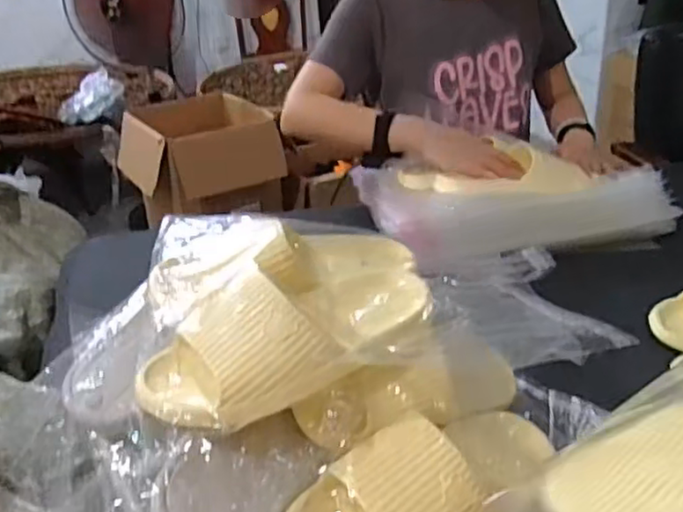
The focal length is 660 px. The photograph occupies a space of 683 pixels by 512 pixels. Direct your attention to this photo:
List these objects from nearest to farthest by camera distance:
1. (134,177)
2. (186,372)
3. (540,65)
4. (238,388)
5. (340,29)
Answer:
1. (238,388)
2. (186,372)
3. (340,29)
4. (540,65)
5. (134,177)

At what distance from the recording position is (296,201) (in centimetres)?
260.4

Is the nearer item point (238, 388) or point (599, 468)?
point (599, 468)

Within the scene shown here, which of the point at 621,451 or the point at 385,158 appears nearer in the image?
the point at 621,451

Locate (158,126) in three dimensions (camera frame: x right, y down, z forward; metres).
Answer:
(-0.774, -0.550, 2.806)

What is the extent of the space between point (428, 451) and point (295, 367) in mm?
112

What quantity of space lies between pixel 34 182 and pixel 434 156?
68.4 centimetres

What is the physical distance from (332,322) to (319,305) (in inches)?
0.68

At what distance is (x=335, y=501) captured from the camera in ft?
1.488

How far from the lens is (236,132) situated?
2.341 metres

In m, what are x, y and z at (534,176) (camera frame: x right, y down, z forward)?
(0.294, -0.121, 1.009)

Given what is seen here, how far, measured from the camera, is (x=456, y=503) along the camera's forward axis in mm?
457

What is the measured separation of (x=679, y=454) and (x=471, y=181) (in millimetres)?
725

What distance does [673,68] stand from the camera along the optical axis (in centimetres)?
185.4

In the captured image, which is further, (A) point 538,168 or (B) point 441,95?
(B) point 441,95

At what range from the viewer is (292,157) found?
2658 millimetres

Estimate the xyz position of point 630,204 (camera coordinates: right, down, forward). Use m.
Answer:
(0.449, -0.080, 1.029)

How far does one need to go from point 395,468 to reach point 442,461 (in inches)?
1.30

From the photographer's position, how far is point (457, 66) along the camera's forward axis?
4.062 feet

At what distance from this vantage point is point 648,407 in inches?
15.37

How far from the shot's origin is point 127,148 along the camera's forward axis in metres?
2.629

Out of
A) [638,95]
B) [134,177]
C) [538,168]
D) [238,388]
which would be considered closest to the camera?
[238,388]

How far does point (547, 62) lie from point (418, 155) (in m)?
0.481
